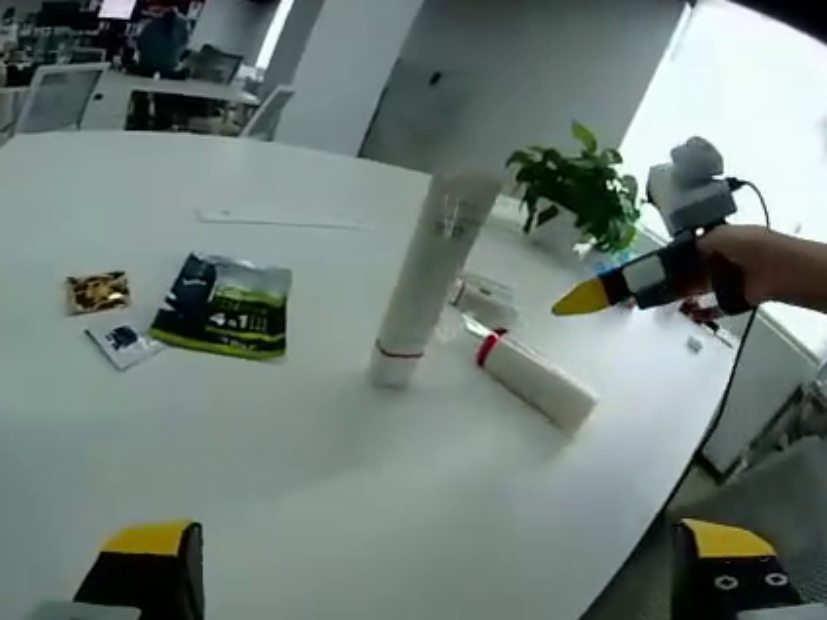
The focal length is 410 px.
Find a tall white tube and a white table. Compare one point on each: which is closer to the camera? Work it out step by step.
Tall white tube: at (418, 275), depth: about 29.3 cm
White table: at (100, 461), depth: about 17.1 cm
Comparison: 17.1 < 29.3
Answer: white table
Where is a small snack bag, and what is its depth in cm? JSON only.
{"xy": [98, 289], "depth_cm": 27.2}
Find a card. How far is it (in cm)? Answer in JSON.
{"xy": [121, 342], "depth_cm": 24.6}
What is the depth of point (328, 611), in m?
0.171
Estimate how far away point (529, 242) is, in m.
1.045
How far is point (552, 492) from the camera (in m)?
0.309
